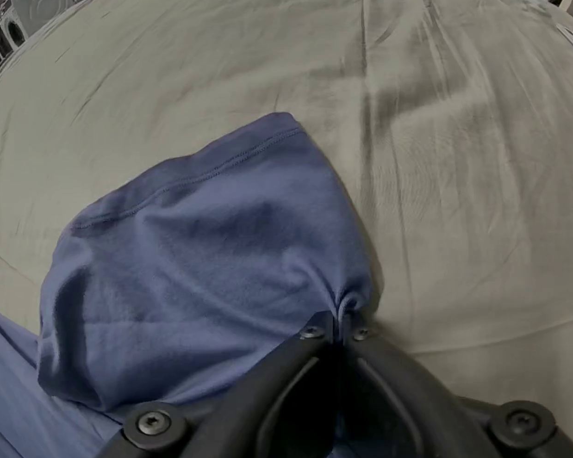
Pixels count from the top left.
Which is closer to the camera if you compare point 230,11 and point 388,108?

point 388,108

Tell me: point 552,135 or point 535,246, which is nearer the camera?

point 535,246

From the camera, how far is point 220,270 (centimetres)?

about 12.5cm

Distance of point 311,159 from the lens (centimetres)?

about 13.5cm

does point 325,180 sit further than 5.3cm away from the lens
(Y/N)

Y

